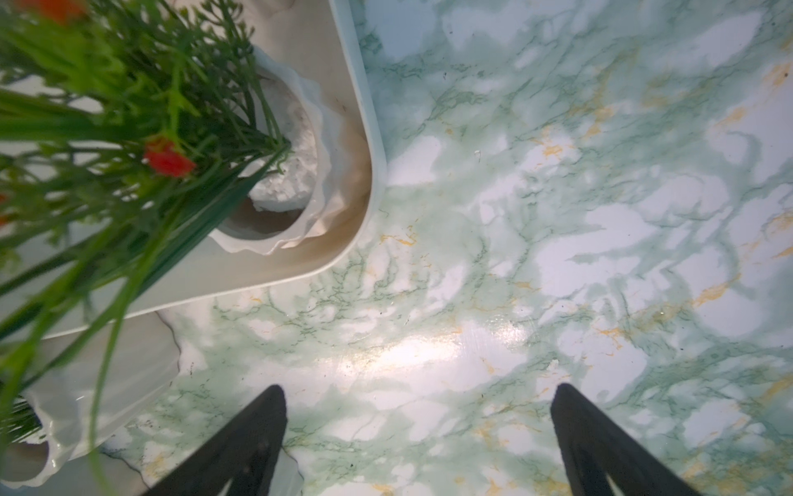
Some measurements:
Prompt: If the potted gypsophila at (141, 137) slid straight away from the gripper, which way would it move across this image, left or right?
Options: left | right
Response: left

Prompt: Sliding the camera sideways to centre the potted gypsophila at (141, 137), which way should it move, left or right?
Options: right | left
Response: left

